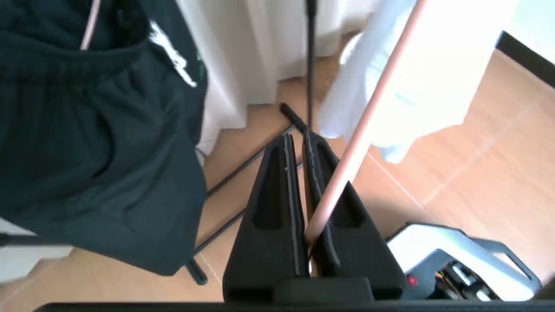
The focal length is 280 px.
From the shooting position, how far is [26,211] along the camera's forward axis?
0.909ft

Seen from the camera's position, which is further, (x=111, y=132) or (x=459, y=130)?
(x=459, y=130)

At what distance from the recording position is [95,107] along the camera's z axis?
30.2 centimetres

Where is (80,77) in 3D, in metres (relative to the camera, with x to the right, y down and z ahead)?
(-0.197, -0.080, 0.281)

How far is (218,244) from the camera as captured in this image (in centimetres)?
124.0

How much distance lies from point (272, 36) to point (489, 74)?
3.505ft

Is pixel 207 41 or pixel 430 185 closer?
pixel 207 41

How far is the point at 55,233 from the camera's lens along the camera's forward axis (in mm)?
310

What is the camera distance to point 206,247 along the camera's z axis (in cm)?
124.5

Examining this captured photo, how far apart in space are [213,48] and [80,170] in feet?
2.217

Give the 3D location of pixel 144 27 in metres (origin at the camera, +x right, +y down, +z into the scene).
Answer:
(-0.157, -0.155, 0.335)

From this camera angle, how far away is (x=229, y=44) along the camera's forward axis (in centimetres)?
92.0

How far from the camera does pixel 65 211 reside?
0.313 m

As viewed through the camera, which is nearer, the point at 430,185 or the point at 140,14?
the point at 140,14

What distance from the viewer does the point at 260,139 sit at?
1344 mm

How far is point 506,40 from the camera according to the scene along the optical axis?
4.314 feet

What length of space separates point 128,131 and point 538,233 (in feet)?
4.795

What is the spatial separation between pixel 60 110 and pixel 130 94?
0.088m

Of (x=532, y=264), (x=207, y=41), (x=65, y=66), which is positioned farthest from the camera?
(x=532, y=264)

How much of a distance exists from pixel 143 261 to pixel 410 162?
114.3 centimetres

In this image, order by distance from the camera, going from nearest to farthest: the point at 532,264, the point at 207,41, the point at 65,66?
the point at 65,66, the point at 207,41, the point at 532,264

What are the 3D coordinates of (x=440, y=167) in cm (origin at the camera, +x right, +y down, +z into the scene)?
(71.8, 4.9, 122.8)

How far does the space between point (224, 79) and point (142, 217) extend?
2.197 feet
